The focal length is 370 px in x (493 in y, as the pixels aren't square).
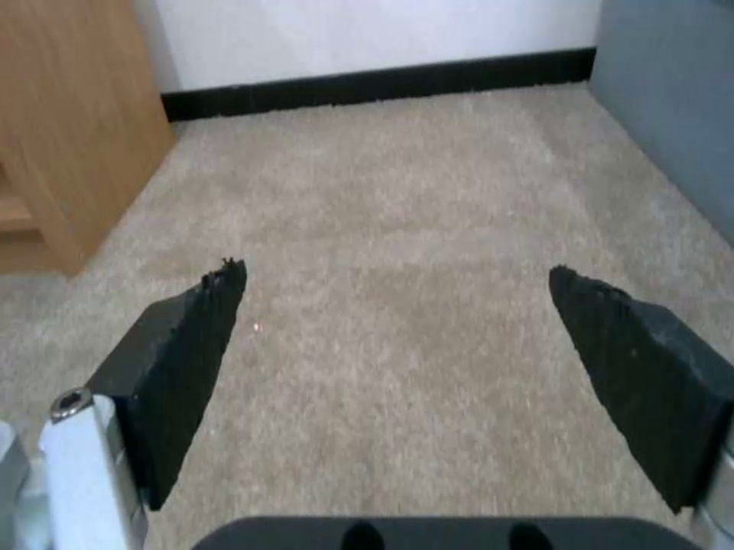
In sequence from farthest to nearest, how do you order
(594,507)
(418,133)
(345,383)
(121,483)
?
1. (418,133)
2. (345,383)
3. (594,507)
4. (121,483)

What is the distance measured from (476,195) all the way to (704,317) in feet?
0.898

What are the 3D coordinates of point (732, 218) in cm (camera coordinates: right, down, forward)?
(41.9, -5.2, 42.4)

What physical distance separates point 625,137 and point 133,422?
738 mm

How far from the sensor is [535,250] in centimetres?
45.4

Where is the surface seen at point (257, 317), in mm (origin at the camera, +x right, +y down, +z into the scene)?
(-125, 33, 422)

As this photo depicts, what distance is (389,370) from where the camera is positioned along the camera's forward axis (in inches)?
14.21

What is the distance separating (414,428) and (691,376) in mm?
264

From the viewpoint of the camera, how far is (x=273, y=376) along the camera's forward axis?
14.52 inches

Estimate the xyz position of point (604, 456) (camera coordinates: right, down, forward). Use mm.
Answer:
(188, 106, 293)

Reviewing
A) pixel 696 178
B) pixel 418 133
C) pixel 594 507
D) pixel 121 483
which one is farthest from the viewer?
pixel 418 133

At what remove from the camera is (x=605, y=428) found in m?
0.307

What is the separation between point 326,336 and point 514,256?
0.237m

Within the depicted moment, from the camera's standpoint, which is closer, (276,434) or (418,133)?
(276,434)

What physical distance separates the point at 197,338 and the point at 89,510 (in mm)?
39

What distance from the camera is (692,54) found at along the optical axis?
1.499 ft

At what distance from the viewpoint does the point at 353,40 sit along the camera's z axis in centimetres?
72.9

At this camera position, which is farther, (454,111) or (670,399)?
(454,111)

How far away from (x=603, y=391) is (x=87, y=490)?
114mm

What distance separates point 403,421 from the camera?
0.328 metres

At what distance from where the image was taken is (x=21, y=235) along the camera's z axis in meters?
0.484

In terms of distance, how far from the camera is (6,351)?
16.61 inches

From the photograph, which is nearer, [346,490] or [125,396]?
[125,396]
